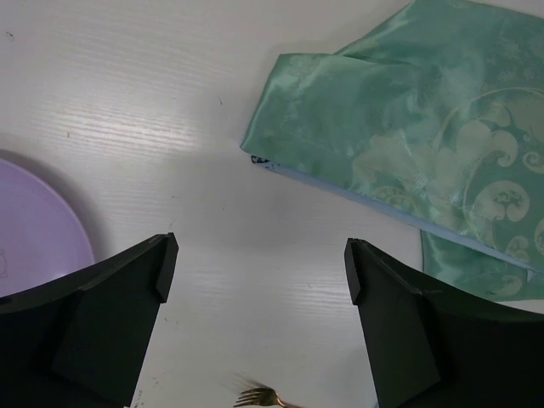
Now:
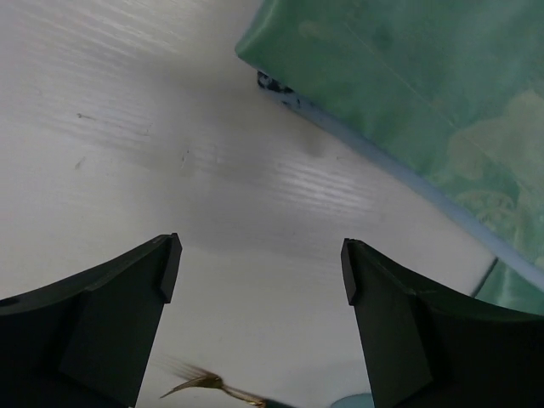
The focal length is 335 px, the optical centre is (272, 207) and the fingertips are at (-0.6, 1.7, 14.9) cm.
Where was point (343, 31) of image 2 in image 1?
[282, 130]
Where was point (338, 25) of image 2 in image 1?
[278, 129]
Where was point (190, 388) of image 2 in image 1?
out of view
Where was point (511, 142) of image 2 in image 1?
[382, 159]
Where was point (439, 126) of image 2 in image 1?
[343, 160]
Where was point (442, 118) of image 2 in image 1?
[342, 156]
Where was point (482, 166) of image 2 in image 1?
[374, 174]
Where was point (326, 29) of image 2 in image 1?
[275, 131]
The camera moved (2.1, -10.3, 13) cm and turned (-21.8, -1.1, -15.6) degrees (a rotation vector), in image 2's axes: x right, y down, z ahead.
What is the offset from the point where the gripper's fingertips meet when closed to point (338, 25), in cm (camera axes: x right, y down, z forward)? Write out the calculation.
Same point in image 1: (278, 129)
Lens distortion: small
Corrected for the turn = (278, 129) rotated by (21.8, 1.1, 15.6) degrees = (330, -18)
Shift in y = -18 − 25 = -43 px
Pixels from centre = -18 − 207 = -225 px
Depth = (focal length × move down − pixels from centre × move ahead) / shift = (335 × (-10.3) − (-225) × 13) / (-43) = (-3450.5 − (-2925)) / (-43) = -525.5 / (-43) = 12.2 cm
Right of the camera = (x − centre x) × depth / focal length = (338 − 272) × 12.2 / 335 = 2.4 cm
Down from the camera = (y − centre y) × depth / focal length = (25 − 207) × 12.2 / 335 = -6.6 cm
From the fingertips = (right, down, depth) − fingertips = (2.4, -6.6, 12.2) − (-0.6, 1.7, 14.9) = (3.0, -8.3, -2.7) cm
Is that point where the fingertips would close? no
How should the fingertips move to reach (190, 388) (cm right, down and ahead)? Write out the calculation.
Same point in image 1: out of view, so can't triangulate
Depth by eye ≈ 30.0 cm
Right of the camera ≈ -7.4 cm
Down from the camera ≈ 16.4 cm
From the fingertips = (right, down, depth) − fingertips = (-7.4, 16.4, 30.0) − (-0.6, 1.7, 14.9) = (-6.8, 14.7, 15.1) cm
Is that point where the fingertips would close? no
